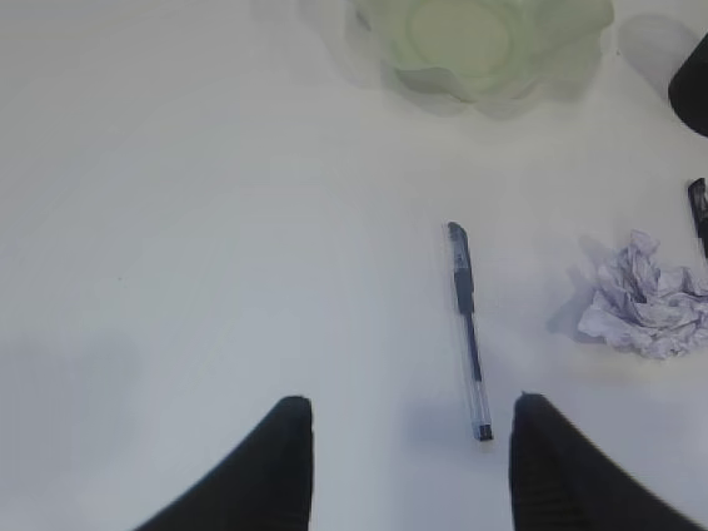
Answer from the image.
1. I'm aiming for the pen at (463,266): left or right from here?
right
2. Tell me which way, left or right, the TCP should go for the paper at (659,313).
right
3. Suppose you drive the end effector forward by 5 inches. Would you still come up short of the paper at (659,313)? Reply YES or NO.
YES
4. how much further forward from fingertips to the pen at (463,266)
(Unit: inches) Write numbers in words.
twelve inches
